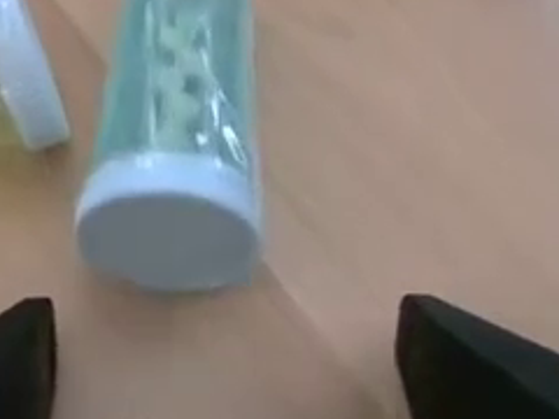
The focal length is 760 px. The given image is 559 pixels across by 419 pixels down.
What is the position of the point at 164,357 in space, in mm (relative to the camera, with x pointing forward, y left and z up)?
(106, 17, -21)

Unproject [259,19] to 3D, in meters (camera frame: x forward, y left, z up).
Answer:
(0.145, 0.004, 0.036)

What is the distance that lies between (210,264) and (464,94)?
0.215 feet

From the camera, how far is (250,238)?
9.9cm

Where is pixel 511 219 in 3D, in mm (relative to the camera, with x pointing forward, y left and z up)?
(130, -37, -2)

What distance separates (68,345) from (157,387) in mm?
14

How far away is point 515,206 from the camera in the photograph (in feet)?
0.43

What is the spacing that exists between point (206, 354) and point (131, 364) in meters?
0.01

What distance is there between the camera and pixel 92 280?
11.0 cm

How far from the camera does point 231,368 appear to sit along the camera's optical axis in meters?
0.11

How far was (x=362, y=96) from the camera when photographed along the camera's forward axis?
139 mm

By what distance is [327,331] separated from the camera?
113mm

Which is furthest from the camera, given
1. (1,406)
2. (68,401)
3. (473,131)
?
(473,131)

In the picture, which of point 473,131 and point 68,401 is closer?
point 68,401

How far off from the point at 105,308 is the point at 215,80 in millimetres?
36

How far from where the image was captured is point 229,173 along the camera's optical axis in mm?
95

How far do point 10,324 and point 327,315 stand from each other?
4.6 centimetres

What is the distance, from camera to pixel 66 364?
0.10m

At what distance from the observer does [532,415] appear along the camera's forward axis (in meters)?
0.08

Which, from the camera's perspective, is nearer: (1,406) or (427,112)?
(1,406)

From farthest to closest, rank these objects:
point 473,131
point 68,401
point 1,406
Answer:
point 473,131, point 68,401, point 1,406
